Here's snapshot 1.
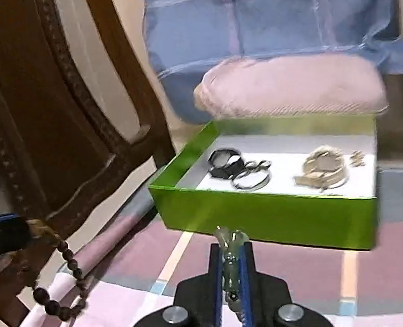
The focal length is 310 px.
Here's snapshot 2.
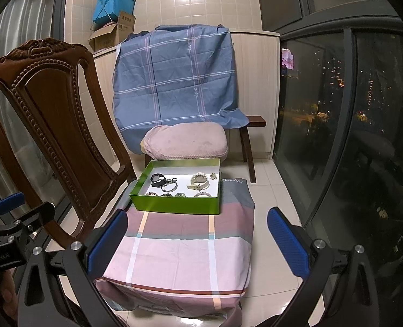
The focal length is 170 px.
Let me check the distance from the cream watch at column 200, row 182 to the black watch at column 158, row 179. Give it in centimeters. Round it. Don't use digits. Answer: seventeen centimetres
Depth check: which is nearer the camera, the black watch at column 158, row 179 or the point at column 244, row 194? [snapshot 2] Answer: the point at column 244, row 194
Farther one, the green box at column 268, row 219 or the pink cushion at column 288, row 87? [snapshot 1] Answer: the pink cushion
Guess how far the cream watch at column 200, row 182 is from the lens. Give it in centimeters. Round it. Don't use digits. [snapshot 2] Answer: fifty-nine centimetres
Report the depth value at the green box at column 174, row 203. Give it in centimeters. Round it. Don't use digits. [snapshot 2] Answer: forty-six centimetres
